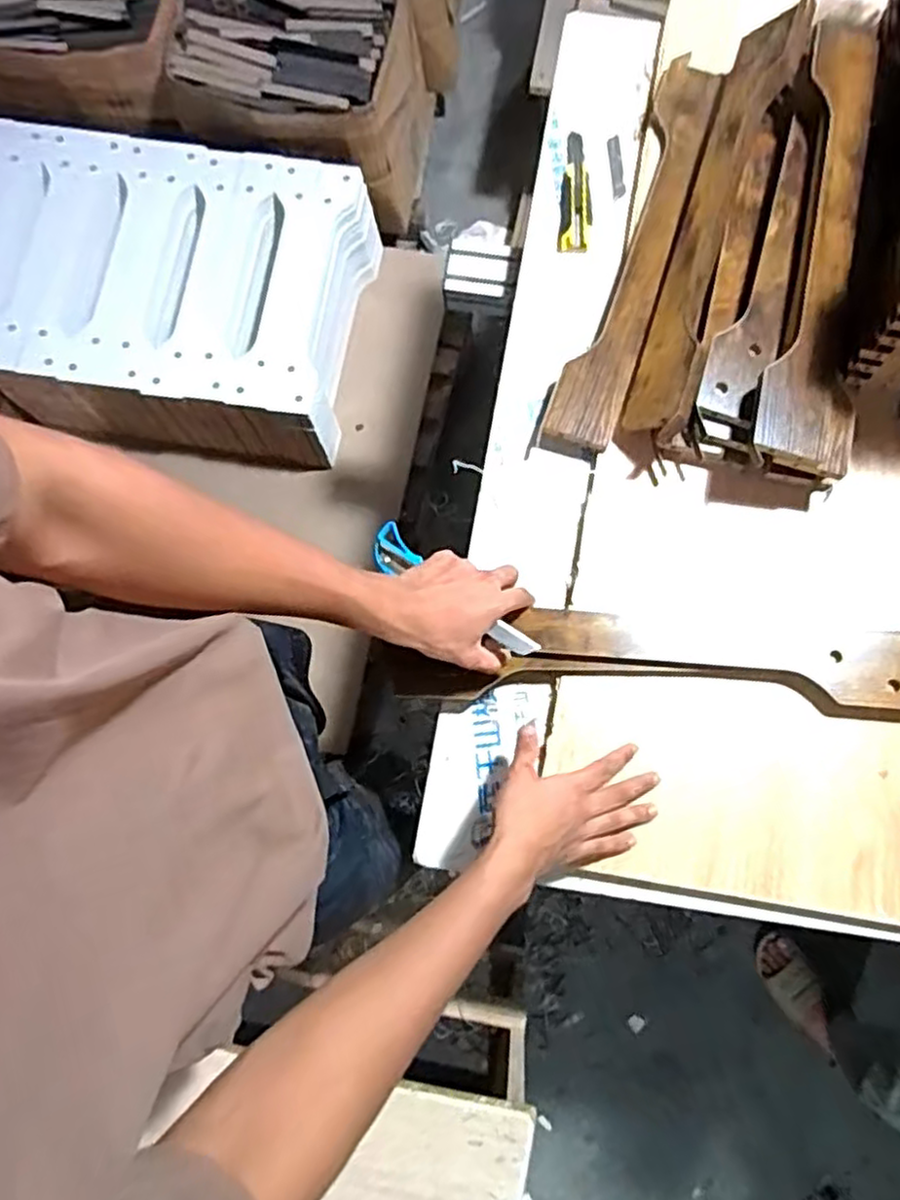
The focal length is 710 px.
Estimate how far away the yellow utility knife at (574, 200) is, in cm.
90.2
